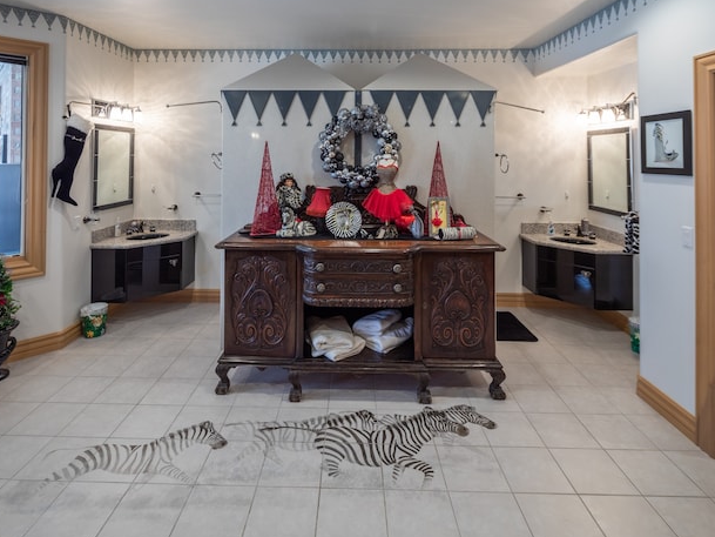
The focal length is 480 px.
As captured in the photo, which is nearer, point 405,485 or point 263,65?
point 405,485

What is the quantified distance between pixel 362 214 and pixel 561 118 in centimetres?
299

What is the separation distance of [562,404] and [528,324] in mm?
1889

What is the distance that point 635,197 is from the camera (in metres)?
4.43

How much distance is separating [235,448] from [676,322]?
261 centimetres

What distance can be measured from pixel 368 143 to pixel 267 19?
1579 millimetres

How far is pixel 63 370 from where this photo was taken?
146 inches

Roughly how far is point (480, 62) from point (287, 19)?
7.27 feet

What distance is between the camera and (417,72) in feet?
12.6

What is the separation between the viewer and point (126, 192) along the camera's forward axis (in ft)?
17.2

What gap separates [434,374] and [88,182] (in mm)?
3627

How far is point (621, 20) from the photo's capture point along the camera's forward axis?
3563 mm

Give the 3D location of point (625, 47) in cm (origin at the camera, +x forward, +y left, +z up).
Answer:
(394, -219, 180)

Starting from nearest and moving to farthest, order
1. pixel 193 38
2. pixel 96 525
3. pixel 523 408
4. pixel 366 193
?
pixel 96 525 → pixel 523 408 → pixel 366 193 → pixel 193 38

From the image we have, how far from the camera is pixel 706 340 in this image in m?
2.57

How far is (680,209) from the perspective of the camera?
275 cm

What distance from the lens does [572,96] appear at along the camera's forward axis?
17.3 feet

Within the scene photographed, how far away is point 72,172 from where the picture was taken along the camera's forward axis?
165 inches

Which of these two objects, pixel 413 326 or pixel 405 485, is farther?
pixel 413 326

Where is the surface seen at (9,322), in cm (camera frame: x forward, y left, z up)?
(356, 255, -40)

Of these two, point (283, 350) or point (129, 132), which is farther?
point (129, 132)

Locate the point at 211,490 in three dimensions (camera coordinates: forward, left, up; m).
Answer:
(2.26, 0.68, -1.03)

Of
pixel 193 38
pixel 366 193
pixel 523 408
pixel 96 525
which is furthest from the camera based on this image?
pixel 193 38
